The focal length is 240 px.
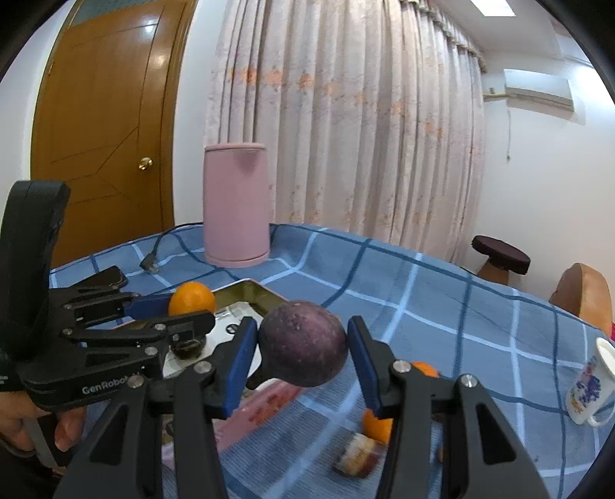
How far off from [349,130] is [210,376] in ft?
4.33

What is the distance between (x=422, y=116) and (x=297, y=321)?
175.5 centimetres

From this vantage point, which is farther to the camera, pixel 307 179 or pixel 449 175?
pixel 449 175

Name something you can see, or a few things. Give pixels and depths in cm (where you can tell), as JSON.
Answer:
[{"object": "tray", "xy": [265, 296], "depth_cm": 29.2}, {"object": "dark purple round fruit", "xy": [304, 344], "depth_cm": 10.1}, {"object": "orange", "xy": [192, 298], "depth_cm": 15.9}, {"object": "flowered mug", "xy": [590, 380]}]

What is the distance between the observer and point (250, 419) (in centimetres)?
14.8

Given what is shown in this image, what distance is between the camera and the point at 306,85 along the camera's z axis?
0.89 metres

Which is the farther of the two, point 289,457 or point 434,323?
point 434,323

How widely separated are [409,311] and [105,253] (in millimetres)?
587

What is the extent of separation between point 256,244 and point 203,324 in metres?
0.30

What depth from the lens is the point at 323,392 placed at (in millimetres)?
203

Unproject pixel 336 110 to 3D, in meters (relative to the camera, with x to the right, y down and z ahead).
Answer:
(0.193, -0.822, 1.068)

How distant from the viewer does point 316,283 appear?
1.321ft

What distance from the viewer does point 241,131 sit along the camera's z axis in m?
0.87

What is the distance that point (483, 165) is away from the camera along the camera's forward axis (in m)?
1.72

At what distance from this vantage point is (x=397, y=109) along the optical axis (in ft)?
3.58

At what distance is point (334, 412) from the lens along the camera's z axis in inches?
7.14

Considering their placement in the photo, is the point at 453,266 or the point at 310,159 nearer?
the point at 453,266

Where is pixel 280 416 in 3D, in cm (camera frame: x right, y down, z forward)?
(-1.8, 13.6, 17.5)
